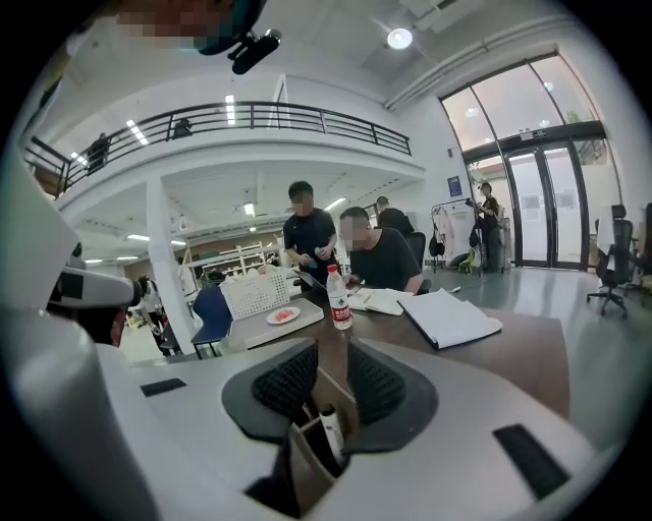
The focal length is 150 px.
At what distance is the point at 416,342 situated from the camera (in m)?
0.366

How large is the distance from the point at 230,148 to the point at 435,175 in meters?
4.416

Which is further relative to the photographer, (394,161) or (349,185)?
(349,185)

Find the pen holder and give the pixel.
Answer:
(302, 463)

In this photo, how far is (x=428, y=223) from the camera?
3.620 meters

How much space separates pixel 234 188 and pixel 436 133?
506.0cm

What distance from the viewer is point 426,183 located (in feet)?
11.183

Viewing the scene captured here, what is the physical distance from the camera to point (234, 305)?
71.9cm

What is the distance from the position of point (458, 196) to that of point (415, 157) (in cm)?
164.5

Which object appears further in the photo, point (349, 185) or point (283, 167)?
point (349, 185)

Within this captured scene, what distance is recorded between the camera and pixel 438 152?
2.874 m

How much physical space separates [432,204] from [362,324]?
423.6cm

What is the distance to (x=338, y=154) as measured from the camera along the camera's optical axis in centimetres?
240.4

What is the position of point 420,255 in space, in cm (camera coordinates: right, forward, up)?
(86.8, 130.3, 3.5)

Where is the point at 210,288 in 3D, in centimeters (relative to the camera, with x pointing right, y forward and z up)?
(-135.5, 152.3, -33.6)

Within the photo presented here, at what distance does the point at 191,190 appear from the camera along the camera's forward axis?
2292 millimetres

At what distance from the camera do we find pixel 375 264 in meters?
1.048

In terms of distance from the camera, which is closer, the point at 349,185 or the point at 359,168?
the point at 359,168
